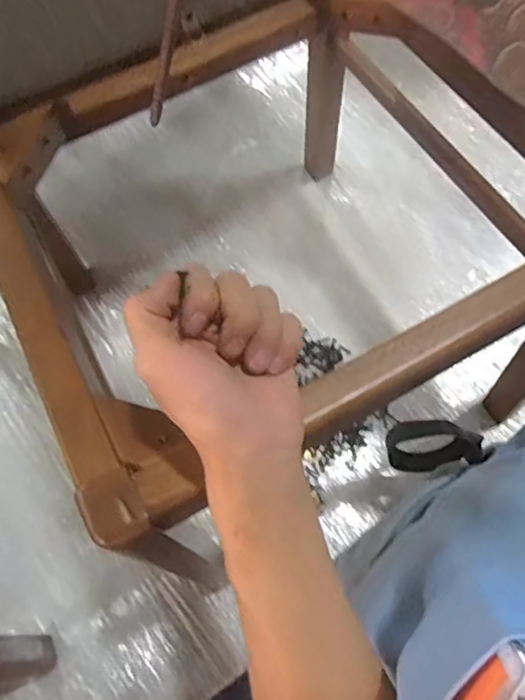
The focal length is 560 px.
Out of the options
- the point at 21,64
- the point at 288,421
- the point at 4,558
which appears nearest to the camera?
the point at 288,421

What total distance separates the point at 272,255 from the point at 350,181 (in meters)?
0.184

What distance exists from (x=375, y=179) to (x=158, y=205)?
35.4cm

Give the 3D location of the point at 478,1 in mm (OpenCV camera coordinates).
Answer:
(110, -178, 279)

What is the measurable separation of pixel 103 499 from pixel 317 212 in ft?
2.212

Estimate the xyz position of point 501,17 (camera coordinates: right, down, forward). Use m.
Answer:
(0.124, -0.172, 0.283)

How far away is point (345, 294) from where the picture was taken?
2.694 ft

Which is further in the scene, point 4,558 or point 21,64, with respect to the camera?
point 4,558

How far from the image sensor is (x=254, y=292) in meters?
0.301

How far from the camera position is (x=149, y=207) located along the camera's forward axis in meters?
0.908

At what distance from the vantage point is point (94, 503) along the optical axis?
308 mm

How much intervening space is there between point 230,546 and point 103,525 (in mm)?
76

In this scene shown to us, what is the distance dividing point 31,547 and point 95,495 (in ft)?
1.631

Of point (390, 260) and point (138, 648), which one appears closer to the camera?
point (138, 648)

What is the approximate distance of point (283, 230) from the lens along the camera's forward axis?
87.4 cm

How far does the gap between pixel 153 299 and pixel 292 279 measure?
580 millimetres

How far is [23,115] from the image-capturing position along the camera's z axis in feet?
1.507

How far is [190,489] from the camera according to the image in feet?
1.034

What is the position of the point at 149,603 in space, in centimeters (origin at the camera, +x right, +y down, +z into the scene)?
(-13.7, 30.7, 68.2)

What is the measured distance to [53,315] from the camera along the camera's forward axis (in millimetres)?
371

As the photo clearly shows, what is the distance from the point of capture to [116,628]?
2.204ft

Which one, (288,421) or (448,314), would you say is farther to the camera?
(448,314)

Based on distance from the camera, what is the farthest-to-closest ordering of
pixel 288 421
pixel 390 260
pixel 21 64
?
pixel 390 260
pixel 21 64
pixel 288 421
